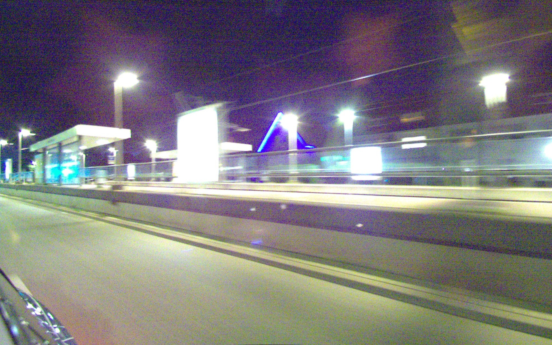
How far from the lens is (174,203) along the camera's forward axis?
7485mm

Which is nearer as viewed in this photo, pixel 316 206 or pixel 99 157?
pixel 316 206

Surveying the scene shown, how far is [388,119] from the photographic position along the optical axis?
113 feet

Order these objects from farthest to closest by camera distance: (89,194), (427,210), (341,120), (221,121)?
(341,120) > (89,194) > (221,121) > (427,210)

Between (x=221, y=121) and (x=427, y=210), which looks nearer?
(x=427, y=210)

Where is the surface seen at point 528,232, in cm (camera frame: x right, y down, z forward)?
(265, 61, 295)

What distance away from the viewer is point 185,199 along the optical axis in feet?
23.6

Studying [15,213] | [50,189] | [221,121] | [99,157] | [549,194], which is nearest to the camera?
[221,121]

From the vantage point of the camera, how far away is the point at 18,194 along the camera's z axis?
22466mm

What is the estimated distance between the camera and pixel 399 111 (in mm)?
34359

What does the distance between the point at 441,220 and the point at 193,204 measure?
526 centimetres

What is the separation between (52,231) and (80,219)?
2529 mm

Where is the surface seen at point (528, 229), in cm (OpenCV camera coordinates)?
(264, 58, 295)

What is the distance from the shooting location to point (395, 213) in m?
3.82

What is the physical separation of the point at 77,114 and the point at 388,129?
72949mm

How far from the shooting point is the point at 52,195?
16150 millimetres

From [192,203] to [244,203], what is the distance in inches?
71.5

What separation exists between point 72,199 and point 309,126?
40.9 metres

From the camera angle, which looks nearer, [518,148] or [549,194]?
[549,194]

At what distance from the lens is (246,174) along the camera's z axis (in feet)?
19.8

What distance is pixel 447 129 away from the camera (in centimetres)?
2993

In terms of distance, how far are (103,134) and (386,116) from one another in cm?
3042

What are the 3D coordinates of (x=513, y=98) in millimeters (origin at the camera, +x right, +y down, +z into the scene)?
(23774, -7009, 28162)
